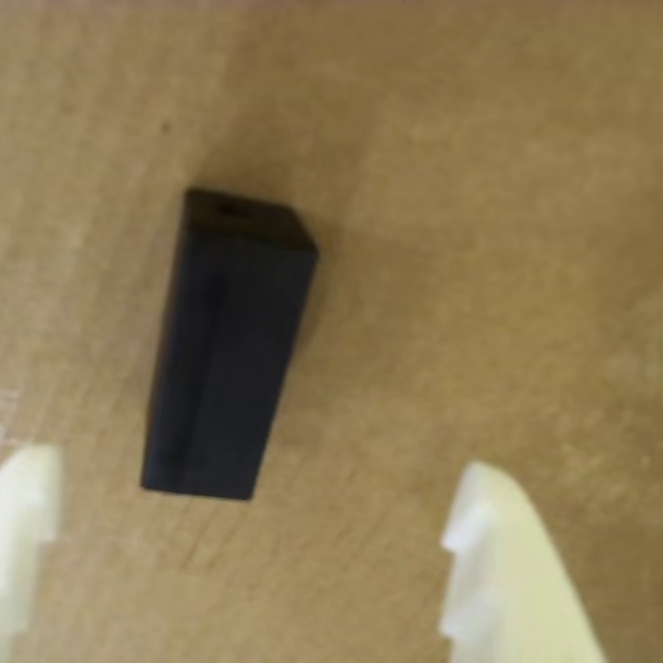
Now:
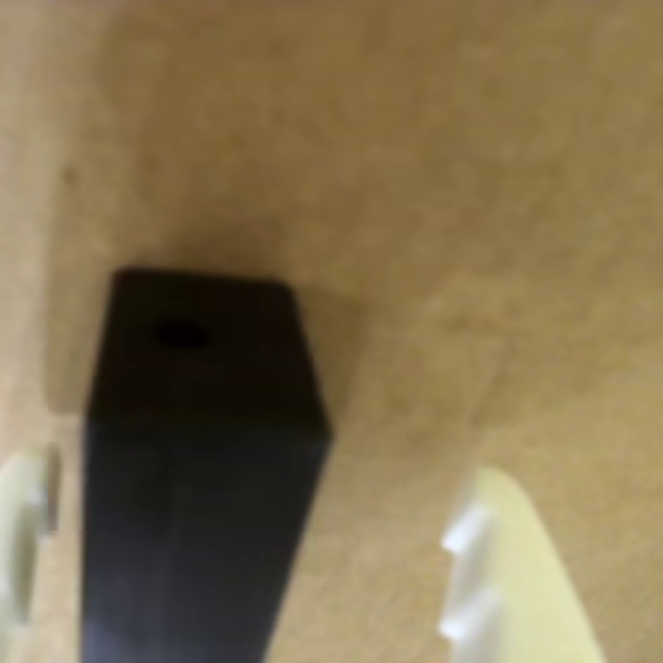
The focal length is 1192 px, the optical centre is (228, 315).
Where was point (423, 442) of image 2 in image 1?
[370, 333]
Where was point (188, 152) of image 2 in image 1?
[240, 116]
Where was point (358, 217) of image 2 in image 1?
[339, 167]
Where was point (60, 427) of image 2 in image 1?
[132, 303]
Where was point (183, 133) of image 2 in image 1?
[238, 104]
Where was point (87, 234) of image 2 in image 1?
[172, 165]
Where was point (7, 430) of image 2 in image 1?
[97, 302]
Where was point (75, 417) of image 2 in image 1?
[143, 296]
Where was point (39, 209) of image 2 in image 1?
[145, 146]
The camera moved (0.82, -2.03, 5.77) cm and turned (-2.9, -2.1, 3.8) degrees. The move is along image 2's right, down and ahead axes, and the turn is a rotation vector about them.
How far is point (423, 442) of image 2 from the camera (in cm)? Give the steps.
Same point in image 1: (370, 333)
Lens distortion: small
With the camera's turn undone = (370, 333) rotated by (2.9, 2.1, -3.8) degrees = (414, 262)
Parallax in y = 262 − 442 = -180 px
Pixels from centre = 262 − 315 = -53 px
Depth = (focal length × move down − pixels from centre × move ahead) ÷ parallax = (1192 × (-2.03) − (-53) × 5.77) ÷ (-180) = (-2419.76 − (-305.81)) ÷ (-180) = -2113.95 ÷ (-180) = 11.7 cm
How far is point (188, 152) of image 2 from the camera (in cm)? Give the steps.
Same point in image 1: (240, 116)
Lens distortion: small
With the camera's turn undone = (240, 116) rotated by (2.9, 2.1, -3.8) degrees = (269, 51)
Parallax in y = 51 − 152 = -101 px
Pixels from centre = 51 − 315 = -264 px
Depth = (focal length × move down − pixels from centre × move ahead) ÷ parallax = (1192 × (-2.03) − (-264) × 5.77) ÷ (-101) = (-2419.76 − (-1523.28)) ÷ (-101) = -896.48 ÷ (-101) = 8.9 cm
